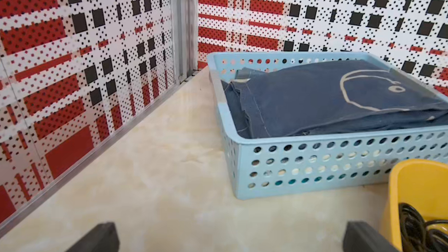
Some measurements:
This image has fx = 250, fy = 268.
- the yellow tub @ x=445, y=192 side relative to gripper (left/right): right
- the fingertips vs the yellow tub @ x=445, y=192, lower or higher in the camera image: lower
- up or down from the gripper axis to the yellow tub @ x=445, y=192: down
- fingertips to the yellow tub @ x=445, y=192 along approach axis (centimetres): 11
